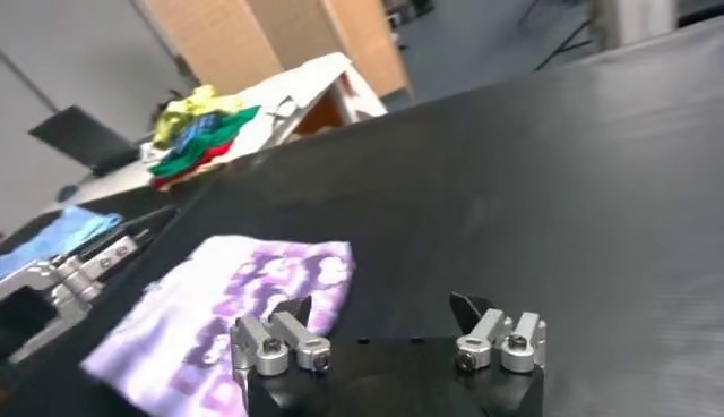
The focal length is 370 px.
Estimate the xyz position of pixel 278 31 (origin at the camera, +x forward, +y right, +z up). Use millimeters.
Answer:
(2060, -476, 1018)

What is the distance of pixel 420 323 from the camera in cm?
29.6

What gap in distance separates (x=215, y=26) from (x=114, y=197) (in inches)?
72.28

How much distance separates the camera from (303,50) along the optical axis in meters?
2.213

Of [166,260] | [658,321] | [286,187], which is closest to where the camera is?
[658,321]

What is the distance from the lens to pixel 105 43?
10.958 ft

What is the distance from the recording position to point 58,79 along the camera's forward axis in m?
3.005

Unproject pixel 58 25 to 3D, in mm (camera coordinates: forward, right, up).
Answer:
(2999, -2488, 1534)

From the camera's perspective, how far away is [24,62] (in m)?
2.820

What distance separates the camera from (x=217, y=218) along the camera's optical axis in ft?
1.738

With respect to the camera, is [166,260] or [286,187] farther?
[286,187]

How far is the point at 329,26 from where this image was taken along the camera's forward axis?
2.399 meters

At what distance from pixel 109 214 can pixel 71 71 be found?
11.148ft

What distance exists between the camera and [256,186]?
585mm

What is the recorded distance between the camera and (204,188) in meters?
0.626

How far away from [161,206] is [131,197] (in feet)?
0.368

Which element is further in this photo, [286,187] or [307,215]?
[286,187]

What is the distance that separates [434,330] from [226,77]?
241.5 cm

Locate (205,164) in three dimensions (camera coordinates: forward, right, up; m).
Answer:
(0.739, -0.317, 0.099)

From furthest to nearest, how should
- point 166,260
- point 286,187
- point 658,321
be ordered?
point 286,187
point 166,260
point 658,321

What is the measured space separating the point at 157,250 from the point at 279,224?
171 millimetres

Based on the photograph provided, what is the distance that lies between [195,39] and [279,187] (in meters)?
2.096
